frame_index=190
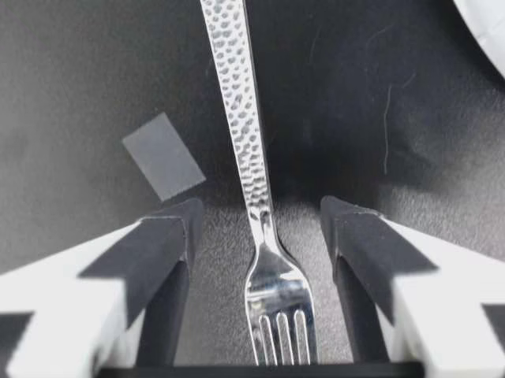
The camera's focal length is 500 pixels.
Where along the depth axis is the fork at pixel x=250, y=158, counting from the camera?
around 171 mm
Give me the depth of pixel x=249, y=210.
around 177 mm
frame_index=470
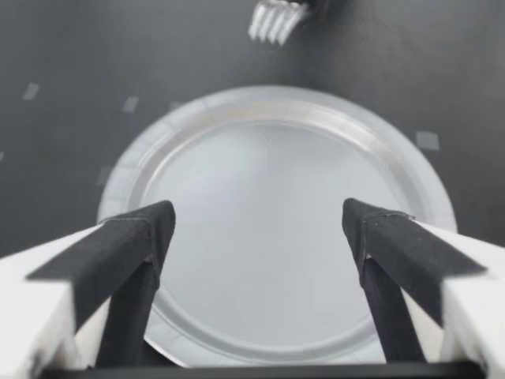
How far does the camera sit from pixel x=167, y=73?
around 478 mm
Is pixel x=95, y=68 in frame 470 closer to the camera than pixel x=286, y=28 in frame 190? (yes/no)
no
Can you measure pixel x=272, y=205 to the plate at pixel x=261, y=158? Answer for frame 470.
around 48 mm
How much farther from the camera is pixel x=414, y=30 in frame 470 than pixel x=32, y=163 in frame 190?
355 mm
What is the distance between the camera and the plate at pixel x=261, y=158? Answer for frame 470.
around 416 mm
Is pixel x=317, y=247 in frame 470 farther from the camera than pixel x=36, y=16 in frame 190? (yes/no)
yes
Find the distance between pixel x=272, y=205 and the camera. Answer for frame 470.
around 388 mm
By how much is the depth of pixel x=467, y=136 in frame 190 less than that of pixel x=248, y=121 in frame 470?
270 mm
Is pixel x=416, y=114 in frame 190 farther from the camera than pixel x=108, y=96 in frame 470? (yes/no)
no
